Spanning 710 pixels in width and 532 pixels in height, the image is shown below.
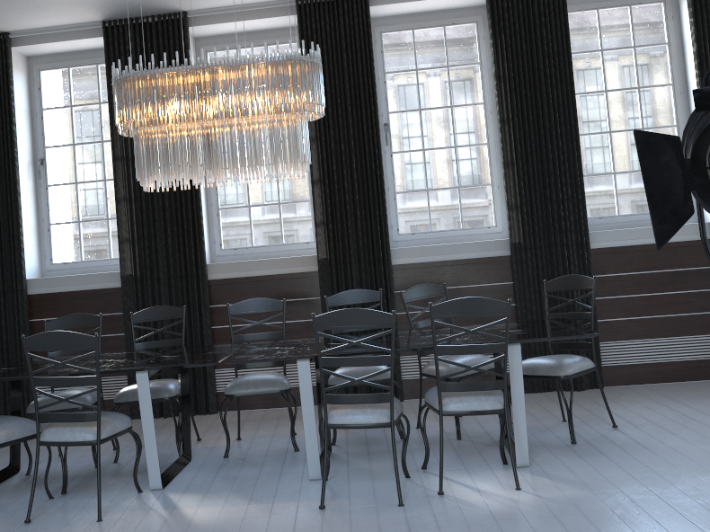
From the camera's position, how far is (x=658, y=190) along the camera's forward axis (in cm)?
137

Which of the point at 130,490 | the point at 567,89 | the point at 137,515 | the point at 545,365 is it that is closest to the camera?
the point at 137,515

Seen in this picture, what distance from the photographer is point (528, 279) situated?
6.30m

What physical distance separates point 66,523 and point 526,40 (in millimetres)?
4694

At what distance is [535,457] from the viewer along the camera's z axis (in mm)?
4522

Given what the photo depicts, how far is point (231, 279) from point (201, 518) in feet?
9.29

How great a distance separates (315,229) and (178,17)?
6.89 ft

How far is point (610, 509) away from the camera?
11.8ft

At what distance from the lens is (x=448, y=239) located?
673 centimetres

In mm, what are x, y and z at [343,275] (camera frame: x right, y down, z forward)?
(-90, 73, 6382)

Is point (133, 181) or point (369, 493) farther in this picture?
point (133, 181)

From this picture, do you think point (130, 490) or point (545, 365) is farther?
point (545, 365)

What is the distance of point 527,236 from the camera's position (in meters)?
6.27

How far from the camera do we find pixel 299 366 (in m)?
4.30

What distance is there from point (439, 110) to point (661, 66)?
73.3 inches

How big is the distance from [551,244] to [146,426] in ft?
11.2

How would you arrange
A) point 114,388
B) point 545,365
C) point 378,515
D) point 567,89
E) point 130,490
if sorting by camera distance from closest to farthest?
point 378,515, point 130,490, point 545,365, point 567,89, point 114,388

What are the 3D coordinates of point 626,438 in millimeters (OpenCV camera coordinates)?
(1591, 1003, 4780)

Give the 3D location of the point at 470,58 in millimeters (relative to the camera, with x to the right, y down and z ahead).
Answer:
(983, -1761, 6686)

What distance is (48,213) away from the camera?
23.0 feet

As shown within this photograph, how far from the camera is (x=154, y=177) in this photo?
4.63 meters

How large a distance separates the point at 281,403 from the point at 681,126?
13.1 feet

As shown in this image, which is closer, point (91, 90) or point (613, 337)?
point (613, 337)
